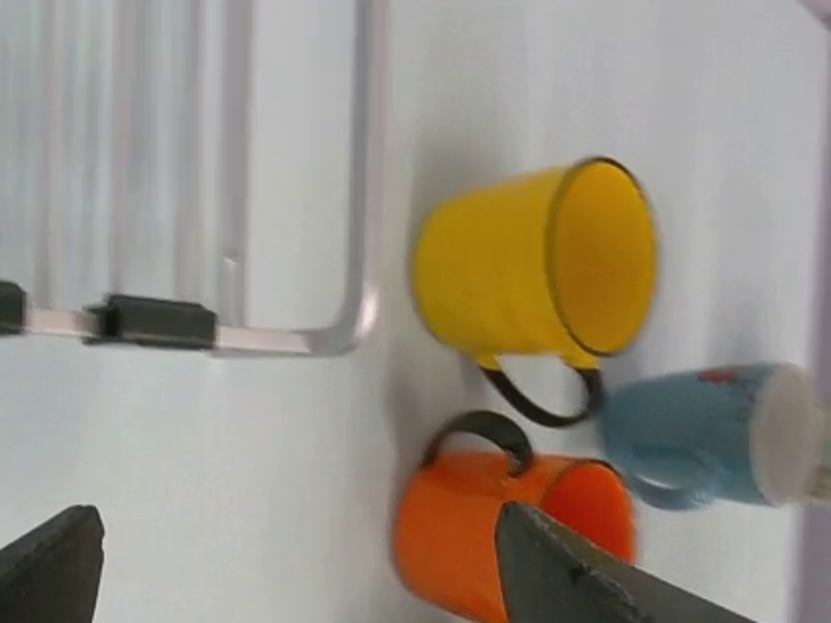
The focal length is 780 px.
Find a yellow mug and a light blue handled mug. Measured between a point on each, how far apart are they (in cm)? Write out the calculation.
Yellow mug: at (533, 263), depth ≈ 33.0 cm
Light blue handled mug: at (697, 437), depth ≈ 43.8 cm
Difference in the image plane ≈ 14.5 cm
Depth difference = 43.8 - 33.0 = 10.8 cm
Straight-line distance = √(difference in the image plane² + depth difference²) = √(14.5² + 10.8²) = 18.1 cm
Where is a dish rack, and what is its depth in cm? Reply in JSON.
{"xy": [53, 91], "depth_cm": 27.2}
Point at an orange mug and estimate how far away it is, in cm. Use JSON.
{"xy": [457, 491], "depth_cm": 36.6}
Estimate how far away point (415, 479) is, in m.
0.391
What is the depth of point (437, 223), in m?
0.385
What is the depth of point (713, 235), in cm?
58.4
